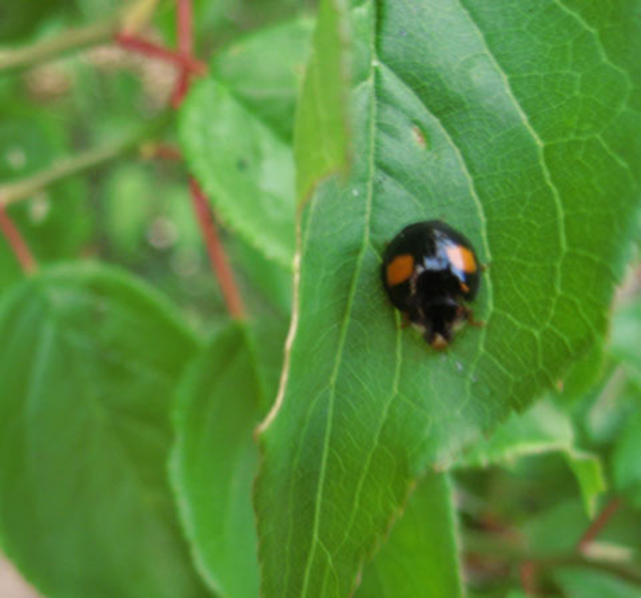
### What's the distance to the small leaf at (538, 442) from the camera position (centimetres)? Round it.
7 cm

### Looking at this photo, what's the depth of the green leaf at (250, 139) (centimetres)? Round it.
8 cm

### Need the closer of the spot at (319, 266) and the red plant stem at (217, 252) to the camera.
the spot at (319, 266)

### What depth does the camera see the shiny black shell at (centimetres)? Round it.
6 cm

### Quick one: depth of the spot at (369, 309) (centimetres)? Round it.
6 cm

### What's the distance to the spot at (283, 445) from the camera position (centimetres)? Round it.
6 cm

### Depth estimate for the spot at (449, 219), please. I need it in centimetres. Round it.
6 cm

